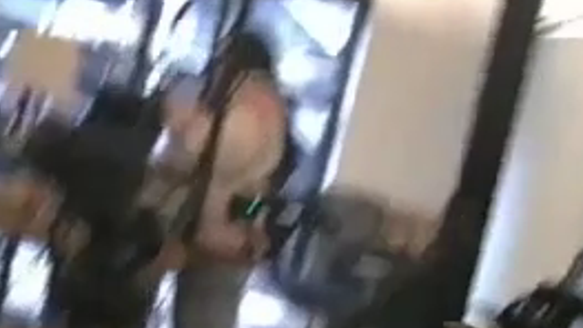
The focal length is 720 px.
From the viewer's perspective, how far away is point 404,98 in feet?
14.031

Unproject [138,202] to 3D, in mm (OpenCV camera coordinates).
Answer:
(-125, 32, 576)

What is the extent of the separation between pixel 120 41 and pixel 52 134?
3815 millimetres

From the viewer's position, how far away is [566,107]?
3.984m

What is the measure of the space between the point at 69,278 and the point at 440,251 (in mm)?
379

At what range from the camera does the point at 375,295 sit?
0.764m

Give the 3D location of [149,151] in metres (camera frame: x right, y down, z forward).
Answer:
(-0.119, -0.010, 0.595)

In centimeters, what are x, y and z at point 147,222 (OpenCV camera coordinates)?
(-12.0, 4.9, 58.5)

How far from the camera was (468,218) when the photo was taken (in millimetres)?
764

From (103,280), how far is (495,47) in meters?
0.462

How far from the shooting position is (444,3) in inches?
168.91

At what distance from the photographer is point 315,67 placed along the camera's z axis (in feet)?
14.191

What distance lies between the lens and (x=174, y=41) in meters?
4.261

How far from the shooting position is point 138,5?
4228 mm

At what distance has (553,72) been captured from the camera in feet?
13.249
